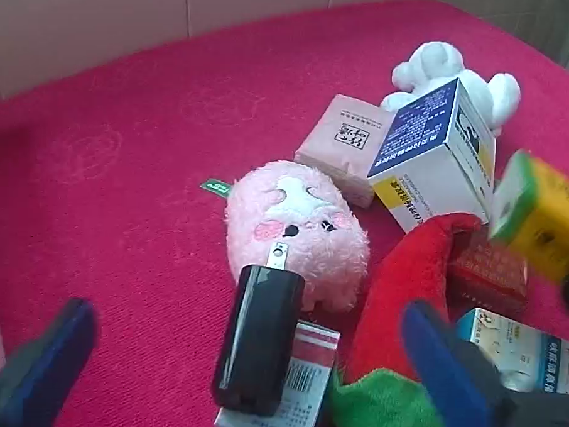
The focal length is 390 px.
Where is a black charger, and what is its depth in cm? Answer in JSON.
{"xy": [257, 335], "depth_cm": 10.5}
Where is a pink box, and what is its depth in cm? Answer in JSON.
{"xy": [345, 142], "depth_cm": 21.5}
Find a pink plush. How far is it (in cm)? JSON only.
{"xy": [298, 230], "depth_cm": 15.6}
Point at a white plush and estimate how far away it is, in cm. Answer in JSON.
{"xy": [436, 65], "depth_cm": 25.2}
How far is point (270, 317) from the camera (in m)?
0.109
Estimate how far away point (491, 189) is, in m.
0.177
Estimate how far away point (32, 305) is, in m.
0.168
